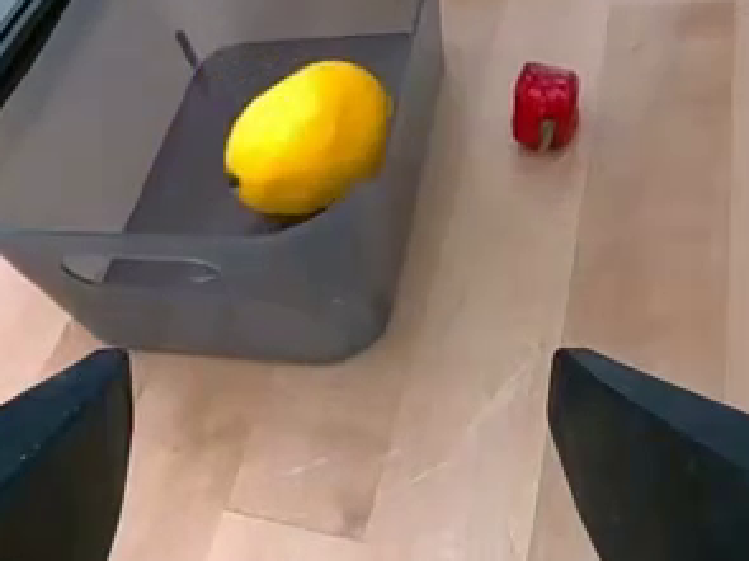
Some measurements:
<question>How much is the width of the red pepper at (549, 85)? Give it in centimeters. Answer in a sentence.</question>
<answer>Width-wise, the red pepper at (549, 85) comes in at 2.3cm.</answer>
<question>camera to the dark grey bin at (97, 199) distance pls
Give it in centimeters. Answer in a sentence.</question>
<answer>The camera is separated from the dark grey bin at (97, 199) by 34.2cm.</answer>
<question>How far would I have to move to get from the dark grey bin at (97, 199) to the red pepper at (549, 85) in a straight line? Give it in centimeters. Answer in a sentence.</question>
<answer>Taking depth into account, the dark grey bin at (97, 199) and the red pepper at (549, 85) are 18.3cm apart.</answer>
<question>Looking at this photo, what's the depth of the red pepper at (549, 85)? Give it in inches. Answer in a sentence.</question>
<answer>The red pepper at (549, 85) has a depth from the camera of 12.0in.</answer>
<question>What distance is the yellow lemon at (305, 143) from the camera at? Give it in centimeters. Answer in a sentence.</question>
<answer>The camera sees the yellow lemon at (305, 143) at a depth of 28.5cm.</answer>
